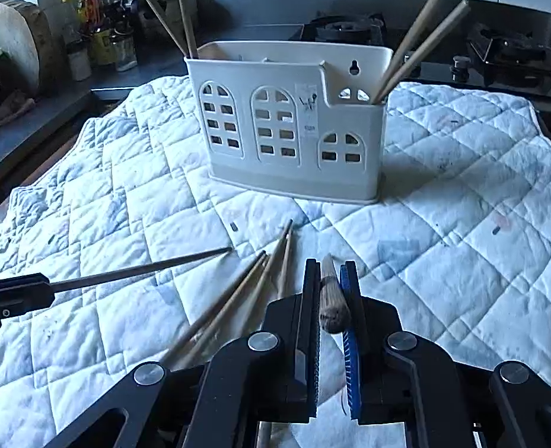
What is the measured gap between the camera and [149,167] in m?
0.451

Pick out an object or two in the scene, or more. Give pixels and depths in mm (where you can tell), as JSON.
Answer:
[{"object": "chopstick", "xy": [329, 296], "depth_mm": 102}, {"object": "round wooden board", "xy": [21, 38]}]

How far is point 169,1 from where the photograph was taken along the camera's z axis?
905mm

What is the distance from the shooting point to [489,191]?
1.134ft

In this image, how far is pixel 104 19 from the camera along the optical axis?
2.672ft

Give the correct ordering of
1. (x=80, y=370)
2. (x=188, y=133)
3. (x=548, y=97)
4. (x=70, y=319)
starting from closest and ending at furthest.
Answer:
1. (x=80, y=370)
2. (x=70, y=319)
3. (x=188, y=133)
4. (x=548, y=97)

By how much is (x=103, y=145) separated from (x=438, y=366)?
1.860 ft

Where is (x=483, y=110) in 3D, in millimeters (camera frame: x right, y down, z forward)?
(314, -168, 472)

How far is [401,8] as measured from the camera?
893mm

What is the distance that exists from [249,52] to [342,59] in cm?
9.9

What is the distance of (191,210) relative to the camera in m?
0.378

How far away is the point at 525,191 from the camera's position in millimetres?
334

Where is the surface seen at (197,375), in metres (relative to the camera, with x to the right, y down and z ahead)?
(-0.019, 0.035, 0.079)

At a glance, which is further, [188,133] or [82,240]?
[188,133]

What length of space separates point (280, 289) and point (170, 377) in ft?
0.717

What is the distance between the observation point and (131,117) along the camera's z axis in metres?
0.574

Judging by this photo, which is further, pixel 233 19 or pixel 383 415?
pixel 233 19

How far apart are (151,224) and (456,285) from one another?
298 millimetres
